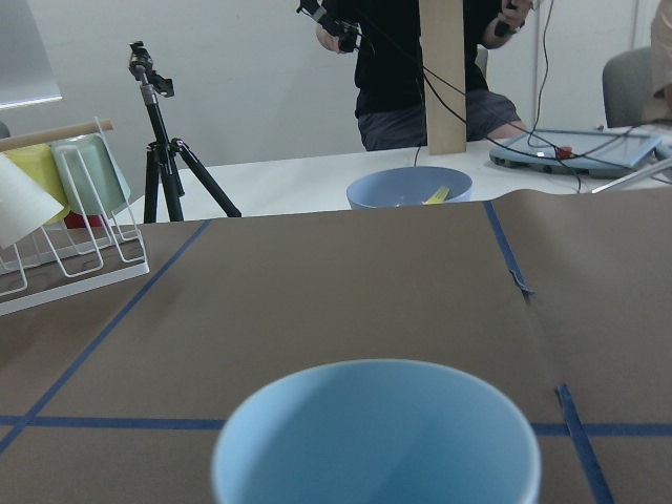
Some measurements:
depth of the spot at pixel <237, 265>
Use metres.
0.579 metres
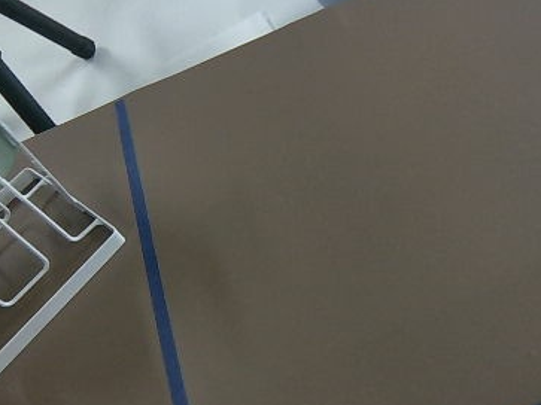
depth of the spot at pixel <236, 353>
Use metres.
0.442 metres
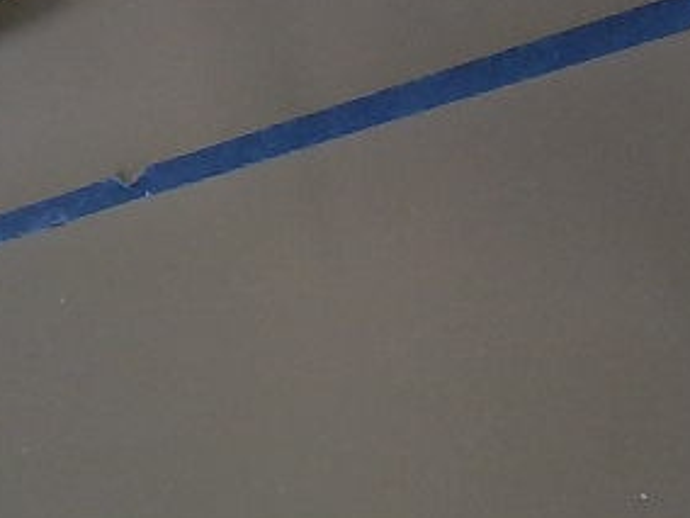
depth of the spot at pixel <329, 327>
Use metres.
0.346 metres
